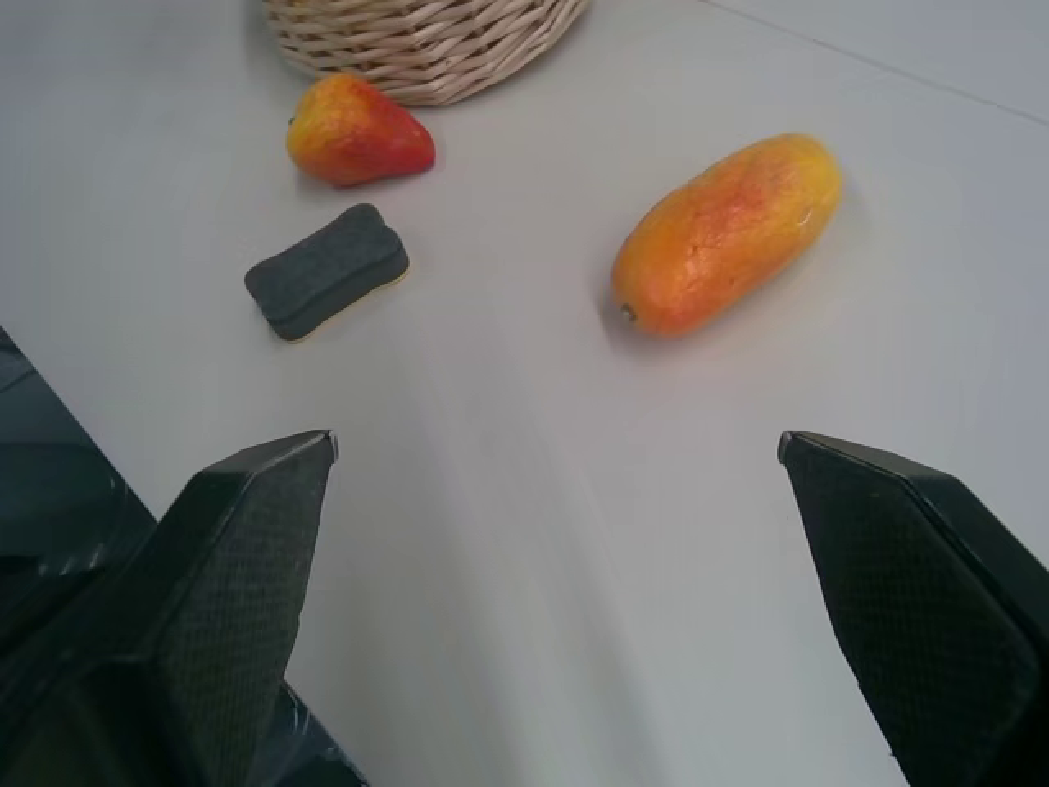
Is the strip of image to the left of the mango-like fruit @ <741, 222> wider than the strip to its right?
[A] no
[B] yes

B

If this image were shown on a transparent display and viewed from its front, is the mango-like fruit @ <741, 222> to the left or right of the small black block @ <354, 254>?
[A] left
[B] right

B

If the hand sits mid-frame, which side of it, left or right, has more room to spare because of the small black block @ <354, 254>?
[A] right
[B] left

A

